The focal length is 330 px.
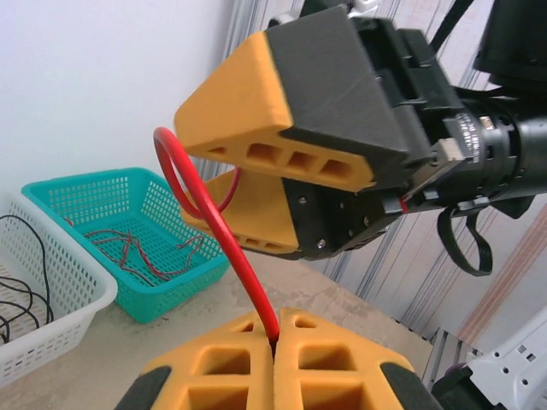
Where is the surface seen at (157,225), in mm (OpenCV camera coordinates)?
(-253, 50, 750)

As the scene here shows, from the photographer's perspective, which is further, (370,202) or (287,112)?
(370,202)

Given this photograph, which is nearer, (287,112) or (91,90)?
(287,112)

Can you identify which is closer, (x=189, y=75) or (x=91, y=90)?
(x=91, y=90)

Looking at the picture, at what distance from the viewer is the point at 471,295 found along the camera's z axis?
2.206 ft

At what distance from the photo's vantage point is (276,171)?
106 mm

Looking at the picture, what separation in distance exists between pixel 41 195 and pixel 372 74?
0.67 metres

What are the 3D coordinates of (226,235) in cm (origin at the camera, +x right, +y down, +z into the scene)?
(-0.9, 0.6, 6.6)

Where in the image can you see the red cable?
[223,237]

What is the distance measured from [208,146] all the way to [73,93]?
2.352 ft

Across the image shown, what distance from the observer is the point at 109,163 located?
2.663 feet

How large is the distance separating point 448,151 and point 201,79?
895mm

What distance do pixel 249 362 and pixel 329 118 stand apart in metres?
0.06

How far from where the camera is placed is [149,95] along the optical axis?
811 mm

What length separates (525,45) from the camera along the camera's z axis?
0.15 m

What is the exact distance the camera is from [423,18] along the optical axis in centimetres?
63.1

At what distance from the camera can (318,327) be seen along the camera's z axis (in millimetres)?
78

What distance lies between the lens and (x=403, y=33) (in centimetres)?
12.5
